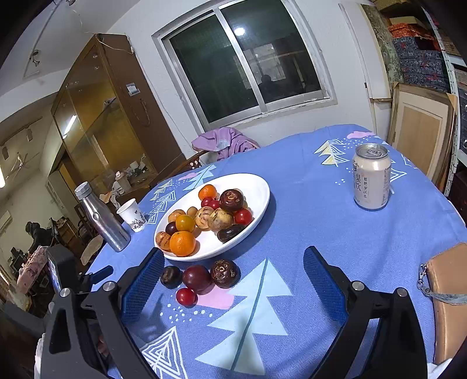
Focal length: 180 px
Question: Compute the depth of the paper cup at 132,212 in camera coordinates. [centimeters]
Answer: 45.6

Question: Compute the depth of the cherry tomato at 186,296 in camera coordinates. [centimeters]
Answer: 21.8

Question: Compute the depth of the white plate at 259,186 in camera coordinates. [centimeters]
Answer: 36.1

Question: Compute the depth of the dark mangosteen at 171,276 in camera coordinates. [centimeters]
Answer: 25.1

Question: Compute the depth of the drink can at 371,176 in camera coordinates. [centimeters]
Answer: 19.5

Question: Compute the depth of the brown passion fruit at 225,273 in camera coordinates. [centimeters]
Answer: 22.9

